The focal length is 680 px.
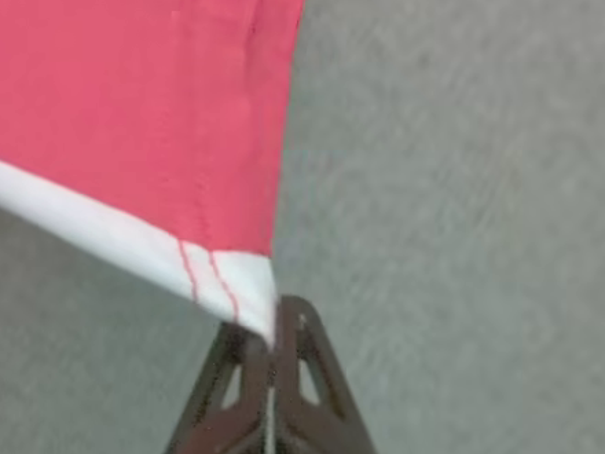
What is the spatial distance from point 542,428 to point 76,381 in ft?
0.44

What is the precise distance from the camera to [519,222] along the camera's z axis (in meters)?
0.21

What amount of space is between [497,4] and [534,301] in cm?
9.1

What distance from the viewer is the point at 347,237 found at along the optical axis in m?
0.20

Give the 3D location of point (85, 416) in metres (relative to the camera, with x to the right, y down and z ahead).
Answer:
(-0.058, 0.051, 0.184)

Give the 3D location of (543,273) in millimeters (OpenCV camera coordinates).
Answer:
(73, 14, 212)

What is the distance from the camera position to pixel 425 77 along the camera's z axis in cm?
20.3

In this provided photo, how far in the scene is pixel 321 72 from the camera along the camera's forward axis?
0.635 ft

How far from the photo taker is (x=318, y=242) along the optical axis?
193mm

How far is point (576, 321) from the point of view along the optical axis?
21.4cm

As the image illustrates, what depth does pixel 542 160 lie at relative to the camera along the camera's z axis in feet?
0.70

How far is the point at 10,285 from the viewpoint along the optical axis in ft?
0.57

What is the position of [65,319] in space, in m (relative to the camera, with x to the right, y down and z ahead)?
(-0.063, 0.025, 0.179)

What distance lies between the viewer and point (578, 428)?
213 millimetres
